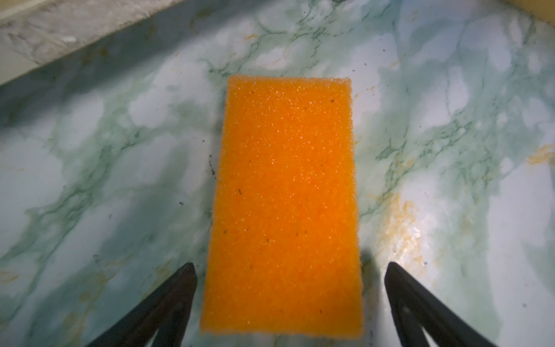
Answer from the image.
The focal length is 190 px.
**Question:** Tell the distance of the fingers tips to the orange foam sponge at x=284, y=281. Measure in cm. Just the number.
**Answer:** 0.9

